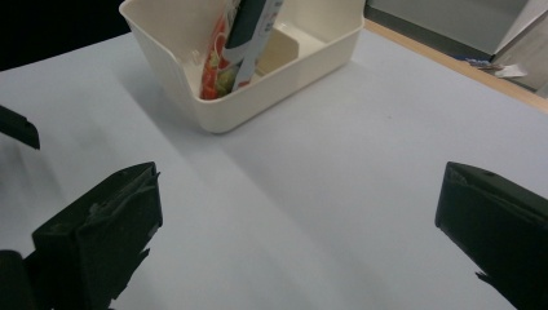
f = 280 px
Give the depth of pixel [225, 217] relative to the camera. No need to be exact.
That's 0.23 m.
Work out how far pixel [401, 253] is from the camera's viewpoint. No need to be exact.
0.21 m from the camera.
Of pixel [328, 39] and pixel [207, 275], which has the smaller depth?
I'd say pixel [207, 275].
